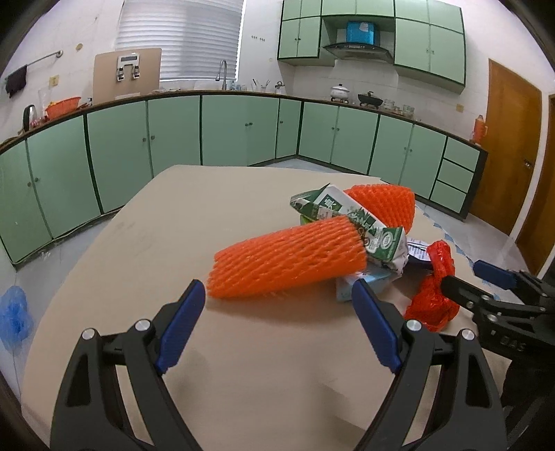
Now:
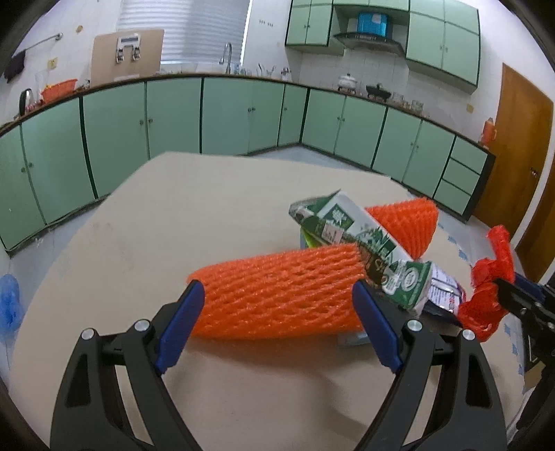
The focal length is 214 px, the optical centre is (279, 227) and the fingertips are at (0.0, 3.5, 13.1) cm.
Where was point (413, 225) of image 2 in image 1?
[392, 205]
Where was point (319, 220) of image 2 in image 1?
[314, 205]
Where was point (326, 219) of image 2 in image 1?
[319, 205]
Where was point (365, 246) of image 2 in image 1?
[351, 220]
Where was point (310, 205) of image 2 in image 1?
[307, 196]
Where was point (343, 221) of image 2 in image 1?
[333, 206]
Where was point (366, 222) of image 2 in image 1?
[351, 205]
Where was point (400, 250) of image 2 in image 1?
[379, 223]
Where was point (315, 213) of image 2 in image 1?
[311, 201]
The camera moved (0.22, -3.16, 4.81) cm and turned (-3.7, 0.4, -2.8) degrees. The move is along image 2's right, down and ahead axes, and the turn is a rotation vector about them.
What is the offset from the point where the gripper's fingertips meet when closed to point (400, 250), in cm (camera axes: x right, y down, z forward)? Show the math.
Same point in image 1: (379, 223)
Lens distortion: too large to triangulate
Depth: about 14.5 cm
Right of the camera: about 9.3 cm
Down from the camera: about 1.8 cm
From the fingertips = (right, down, depth) - fingertips = (9.3, 1.8, 14.5) - (0.0, 3.5, 13.1) = (9.3, -1.7, 1.4) cm
Between the fingers? no
